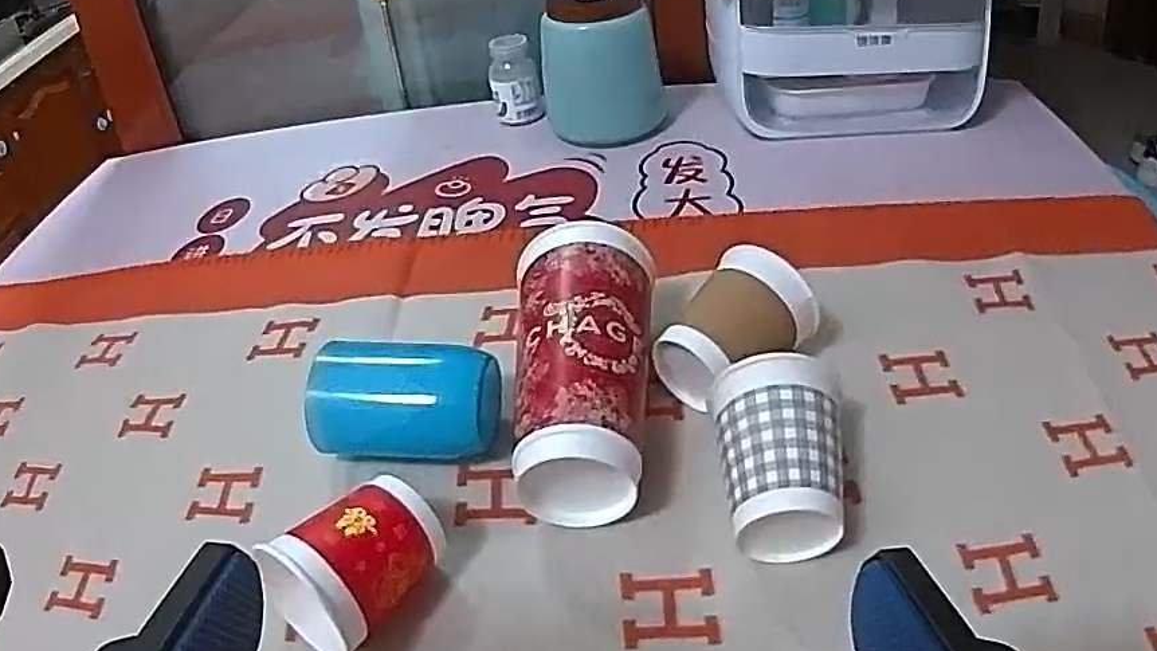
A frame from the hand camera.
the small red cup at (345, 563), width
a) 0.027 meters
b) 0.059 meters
b) 0.059 meters
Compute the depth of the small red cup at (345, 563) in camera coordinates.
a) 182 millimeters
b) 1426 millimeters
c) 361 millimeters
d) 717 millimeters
c) 361 millimeters
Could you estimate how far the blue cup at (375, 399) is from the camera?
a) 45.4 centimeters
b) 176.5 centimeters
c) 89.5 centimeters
a) 45.4 centimeters
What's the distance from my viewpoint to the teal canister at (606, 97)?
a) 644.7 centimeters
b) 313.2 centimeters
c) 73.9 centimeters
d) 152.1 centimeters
c) 73.9 centimeters
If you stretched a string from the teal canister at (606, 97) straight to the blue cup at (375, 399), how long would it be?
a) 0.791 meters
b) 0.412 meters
b) 0.412 meters
